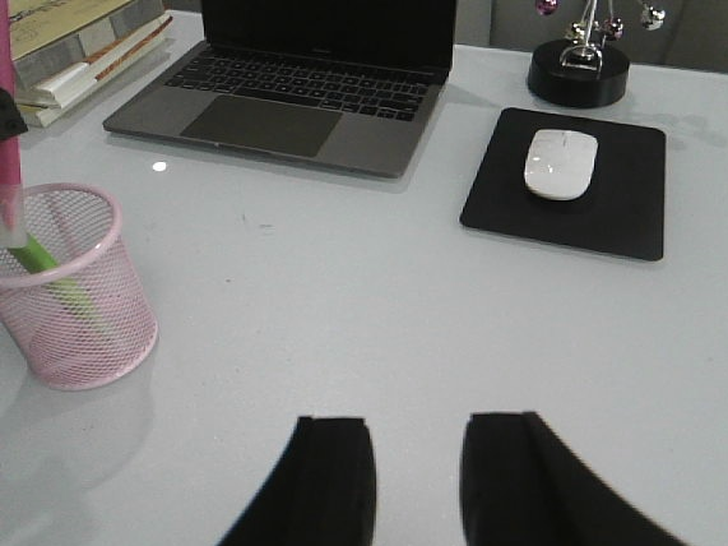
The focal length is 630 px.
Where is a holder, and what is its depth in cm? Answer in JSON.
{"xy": [75, 287], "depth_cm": 35.0}
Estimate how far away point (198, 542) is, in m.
0.332
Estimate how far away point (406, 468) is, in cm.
36.3
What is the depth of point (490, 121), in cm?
64.9
